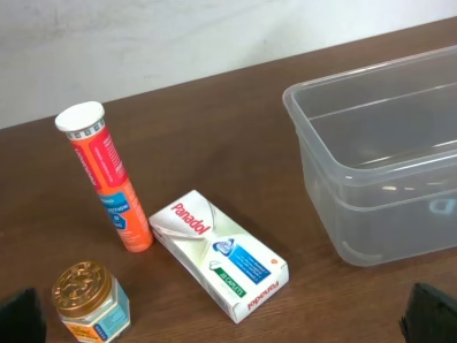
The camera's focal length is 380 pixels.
The small white box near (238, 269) lies roughly 0.18 m from the fingertips.
The lateral correction needed for the slim orange tube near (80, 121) is to the left.
To be in line with the little gold-lidded jar, the fingertips should slide 0.09 m left.
The along-axis distance from the fingertips to the slim orange tube works out to 0.17 m.
